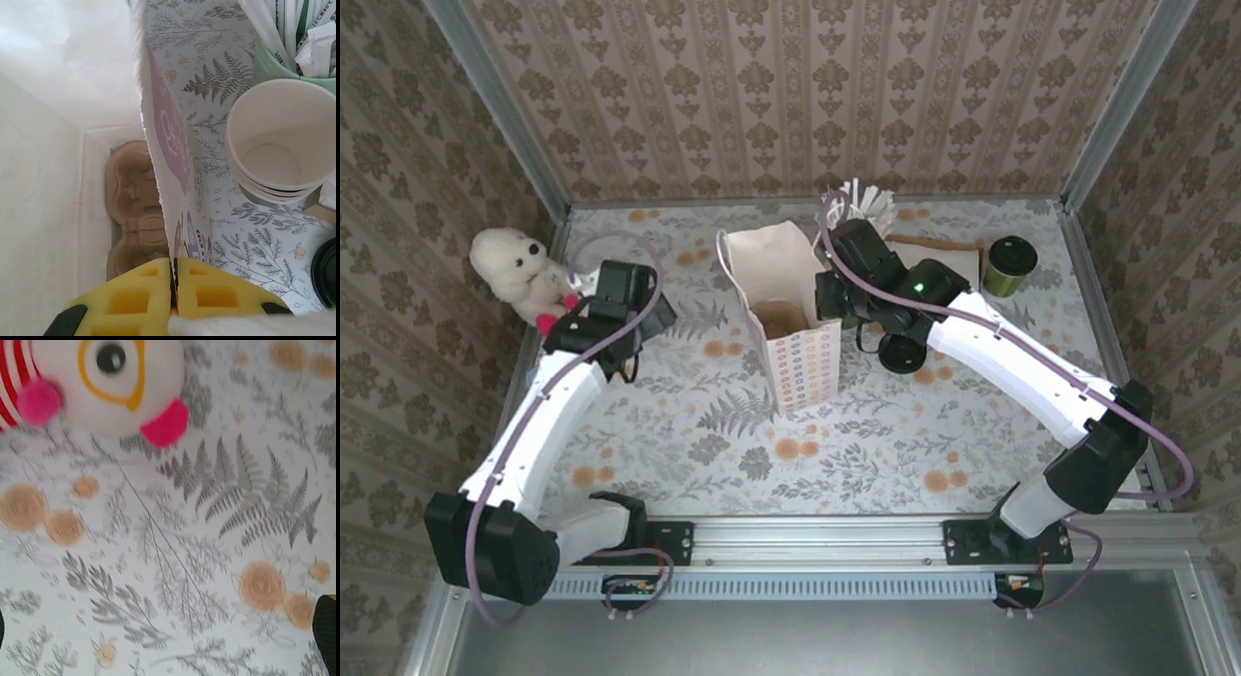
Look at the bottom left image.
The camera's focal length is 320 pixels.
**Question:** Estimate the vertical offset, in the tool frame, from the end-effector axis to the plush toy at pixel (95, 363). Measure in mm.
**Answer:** 58 up

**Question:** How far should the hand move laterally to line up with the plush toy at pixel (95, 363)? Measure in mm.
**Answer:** 40 to the left

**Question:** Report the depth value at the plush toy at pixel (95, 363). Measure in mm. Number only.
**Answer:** 212

